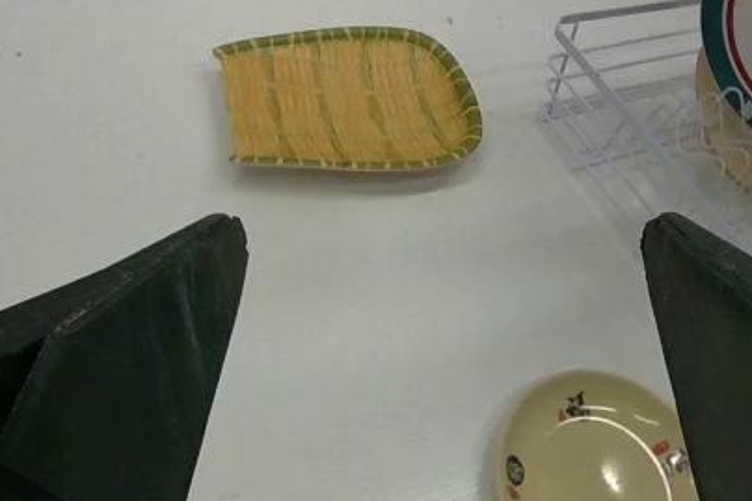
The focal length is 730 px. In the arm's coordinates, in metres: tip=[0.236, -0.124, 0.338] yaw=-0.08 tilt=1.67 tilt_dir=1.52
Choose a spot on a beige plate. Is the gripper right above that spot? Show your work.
Beige plate: at (598, 498)
Going straight down, the gripper lands: below the picture
Offset right in the picture ≈ 0.175 m
Offset up in the picture ≈ 0.073 m
Picture right, in the arm's axes = (cos(yaw), sin(yaw)) = (cos(-0.08), sin(-0.08)) = (0.997, -0.080)
Picture up, in the arm's axes = (-sin(yaw), cos(yaw)) = (0.080, 0.997)
Move = offset right × picture right + offset up × picture up = 0.175 × (0.997, -0.080) + 0.073 × (0.080, 0.997) = (0.180, 0.059) m
Goal = tip + move = (0.236, -0.124) + (0.180, 0.059) = (0.416, -0.065) m
Length of the move = √(0.180² + 0.059²) = 0.189 m
Lined up (within 0.02 m)? 0.189 ≥ 0.02, so no
